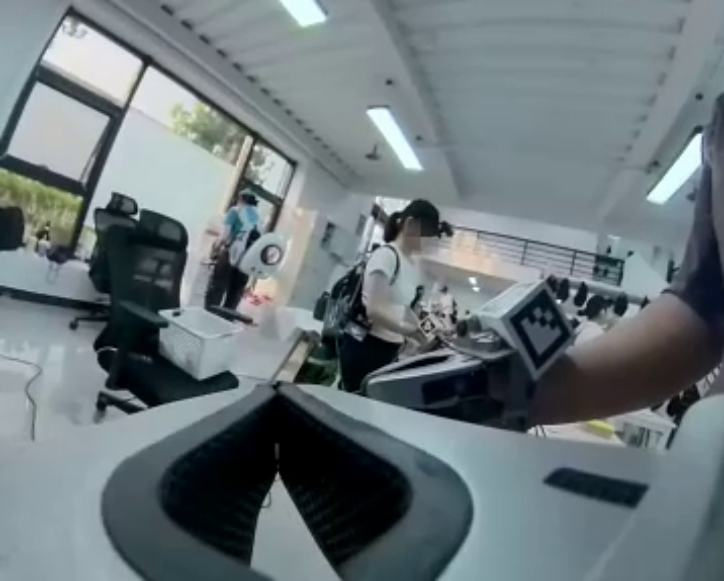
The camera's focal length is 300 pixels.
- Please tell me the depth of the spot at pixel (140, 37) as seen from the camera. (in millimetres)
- 1728mm
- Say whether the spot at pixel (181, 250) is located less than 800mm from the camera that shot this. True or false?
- False
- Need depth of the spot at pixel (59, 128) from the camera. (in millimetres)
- 1579mm
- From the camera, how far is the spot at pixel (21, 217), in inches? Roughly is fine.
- 57in
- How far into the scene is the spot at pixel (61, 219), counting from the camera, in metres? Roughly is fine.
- 1.88m
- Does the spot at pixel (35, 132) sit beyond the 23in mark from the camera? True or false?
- True
